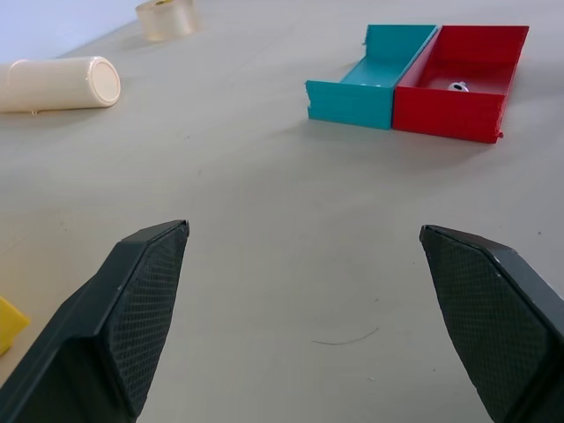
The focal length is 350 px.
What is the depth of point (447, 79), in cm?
28.7
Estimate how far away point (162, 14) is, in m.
0.565
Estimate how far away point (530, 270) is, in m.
0.067
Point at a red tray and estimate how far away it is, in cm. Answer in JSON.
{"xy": [451, 114], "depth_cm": 22.5}
